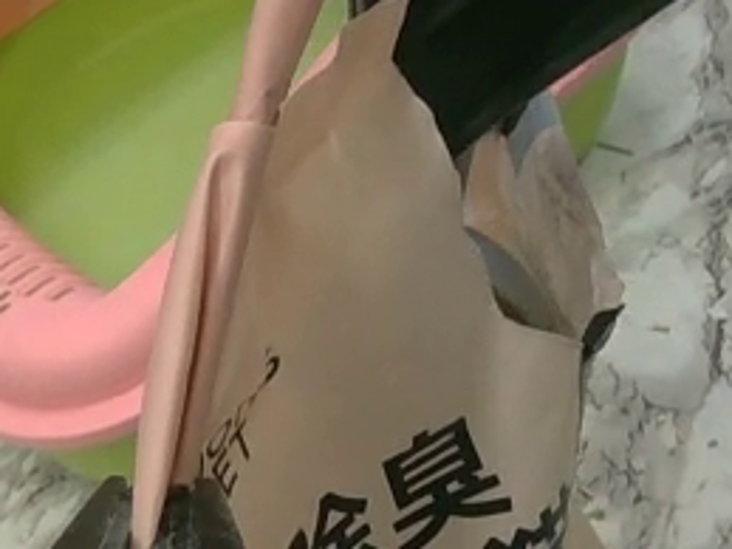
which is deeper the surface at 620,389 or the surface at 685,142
the surface at 685,142
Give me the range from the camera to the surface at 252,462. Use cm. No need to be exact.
16cm
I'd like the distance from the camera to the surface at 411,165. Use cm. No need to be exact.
19cm
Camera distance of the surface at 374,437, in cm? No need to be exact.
19cm
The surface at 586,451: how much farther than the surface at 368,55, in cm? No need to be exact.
24cm
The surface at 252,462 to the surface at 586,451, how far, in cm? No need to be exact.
29cm
